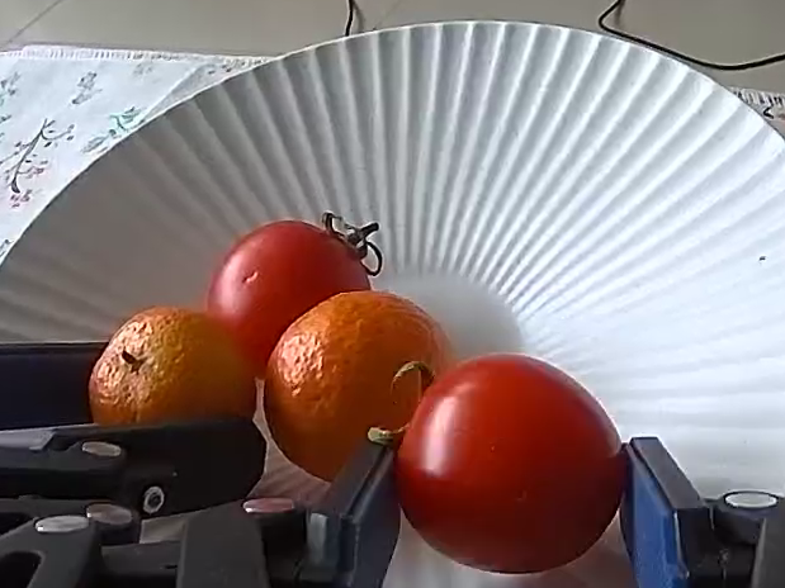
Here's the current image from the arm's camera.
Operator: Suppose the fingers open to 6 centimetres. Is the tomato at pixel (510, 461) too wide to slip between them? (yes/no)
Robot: No.
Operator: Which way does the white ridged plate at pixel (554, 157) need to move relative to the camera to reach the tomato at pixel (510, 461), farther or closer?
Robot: closer
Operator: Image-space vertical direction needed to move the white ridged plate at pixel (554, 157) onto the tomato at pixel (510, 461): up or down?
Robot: down
